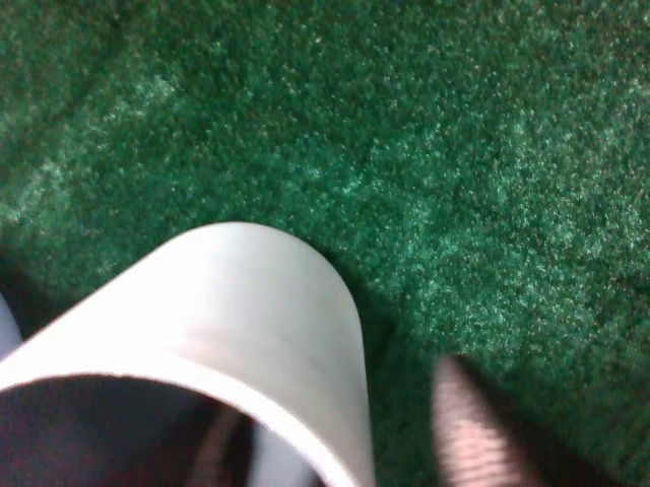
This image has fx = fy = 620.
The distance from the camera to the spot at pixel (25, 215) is 0.178 m.
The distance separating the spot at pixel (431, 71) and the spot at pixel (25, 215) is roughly 0.121 m.
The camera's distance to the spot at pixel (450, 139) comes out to 0.174 m.
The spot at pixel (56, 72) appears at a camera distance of 0.169 m.
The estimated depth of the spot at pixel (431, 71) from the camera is 0.169 m.
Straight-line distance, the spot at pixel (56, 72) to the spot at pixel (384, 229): 0.100 m.
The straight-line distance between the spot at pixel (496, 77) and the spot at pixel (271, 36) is 0.062 m.
